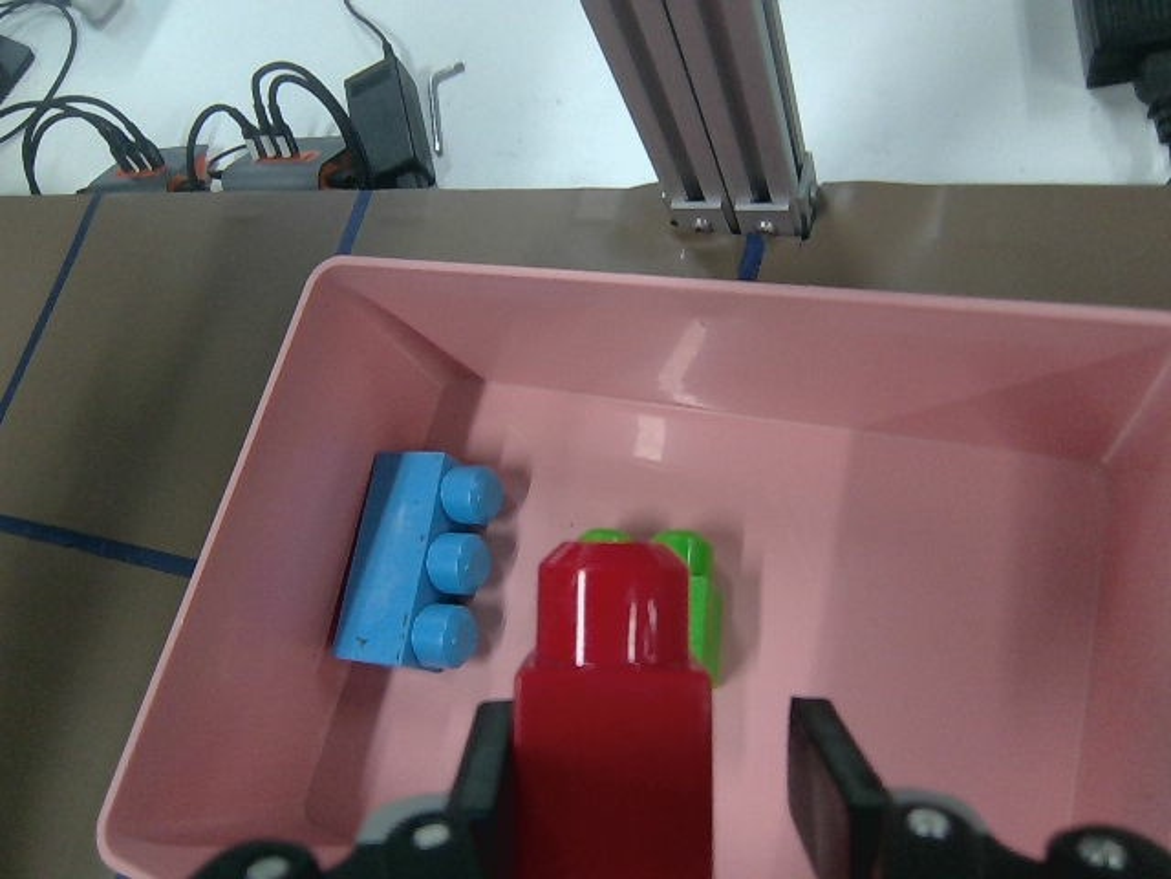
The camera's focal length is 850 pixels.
farther target (the red block located at [612, 737], the light-blue block located at [421, 563]):
the light-blue block
object width the light-blue block located at [421, 563]:
6 centimetres
real distance the red block located at [612, 737] to the light-blue block located at [421, 563]:
25 centimetres
